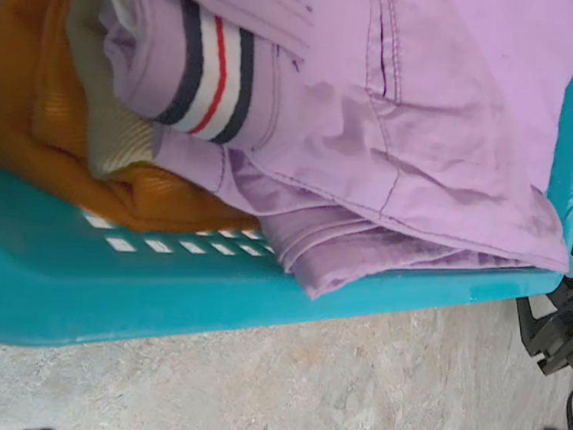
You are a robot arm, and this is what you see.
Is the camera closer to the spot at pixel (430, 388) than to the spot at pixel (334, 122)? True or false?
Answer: False.
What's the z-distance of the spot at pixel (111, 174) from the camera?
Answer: Roughly 13.4 cm.
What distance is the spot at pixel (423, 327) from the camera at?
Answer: Roughly 41.1 cm.
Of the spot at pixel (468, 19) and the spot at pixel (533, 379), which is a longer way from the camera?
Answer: The spot at pixel (533, 379).
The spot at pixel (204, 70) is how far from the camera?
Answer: Roughly 10.0 cm.
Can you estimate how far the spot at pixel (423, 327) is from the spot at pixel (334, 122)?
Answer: Roughly 29.9 cm.
